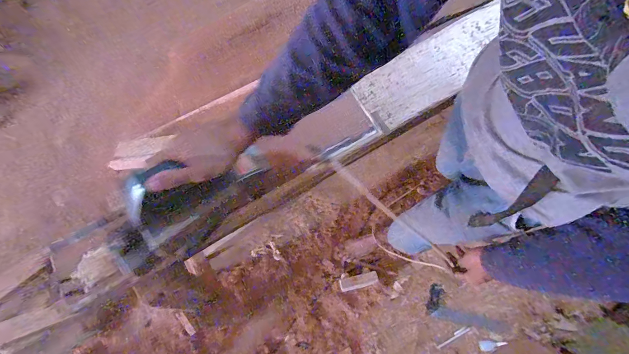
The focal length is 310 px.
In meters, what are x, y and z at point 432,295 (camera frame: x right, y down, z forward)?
(0.499, 0.501, 1.301)

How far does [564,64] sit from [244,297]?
127.0cm

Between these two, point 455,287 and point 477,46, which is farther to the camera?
point 455,287

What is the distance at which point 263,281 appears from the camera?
51.58 inches

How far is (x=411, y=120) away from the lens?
644mm

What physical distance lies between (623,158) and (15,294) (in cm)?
89.7

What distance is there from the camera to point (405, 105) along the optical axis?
2.107 ft

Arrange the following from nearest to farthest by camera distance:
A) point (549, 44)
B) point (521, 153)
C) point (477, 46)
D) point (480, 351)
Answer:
point (549, 44) < point (521, 153) < point (477, 46) < point (480, 351)

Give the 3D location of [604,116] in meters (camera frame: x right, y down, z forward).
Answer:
(0.250, -0.052, 0.264)

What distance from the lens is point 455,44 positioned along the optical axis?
2.233ft

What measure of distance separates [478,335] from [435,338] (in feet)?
0.55

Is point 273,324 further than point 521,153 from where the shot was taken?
Yes

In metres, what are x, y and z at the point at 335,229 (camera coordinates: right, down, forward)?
(0.092, 0.236, 1.375)

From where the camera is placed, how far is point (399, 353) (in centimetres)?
127.5

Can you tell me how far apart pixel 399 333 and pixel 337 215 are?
557 mm

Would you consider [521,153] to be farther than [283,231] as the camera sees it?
No

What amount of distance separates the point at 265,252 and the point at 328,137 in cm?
87.0

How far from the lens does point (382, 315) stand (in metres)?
1.30

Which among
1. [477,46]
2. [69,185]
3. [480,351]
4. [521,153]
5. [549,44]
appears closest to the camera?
[549,44]

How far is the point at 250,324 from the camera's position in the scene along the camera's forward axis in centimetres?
126.3

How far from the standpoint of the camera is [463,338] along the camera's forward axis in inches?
49.58

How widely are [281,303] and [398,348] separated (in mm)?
525

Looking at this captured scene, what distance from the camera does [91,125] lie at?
552mm
